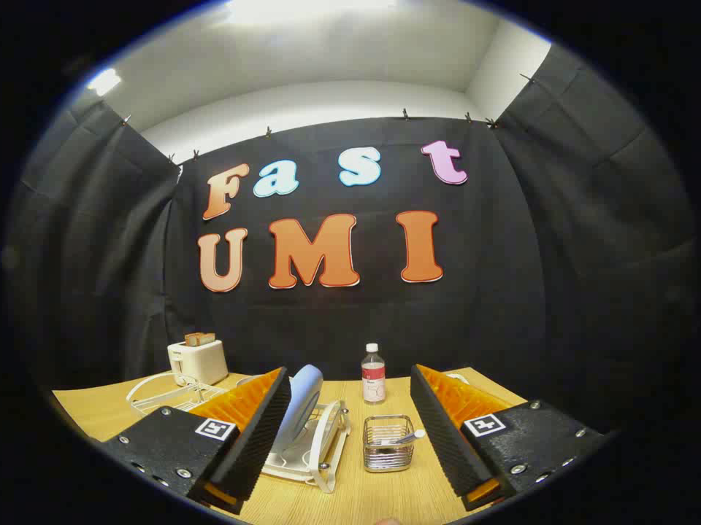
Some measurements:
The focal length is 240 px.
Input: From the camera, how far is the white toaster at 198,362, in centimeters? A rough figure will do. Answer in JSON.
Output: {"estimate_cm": 52}
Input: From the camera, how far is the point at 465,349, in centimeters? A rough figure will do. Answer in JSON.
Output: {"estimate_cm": 73}
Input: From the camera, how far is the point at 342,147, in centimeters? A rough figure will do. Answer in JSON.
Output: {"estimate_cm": 97}
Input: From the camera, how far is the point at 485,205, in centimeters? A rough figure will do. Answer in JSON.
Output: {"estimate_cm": 84}
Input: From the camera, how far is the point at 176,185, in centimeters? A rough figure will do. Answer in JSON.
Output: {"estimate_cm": 103}
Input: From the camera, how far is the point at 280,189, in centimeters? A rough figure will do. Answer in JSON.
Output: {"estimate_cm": 95}
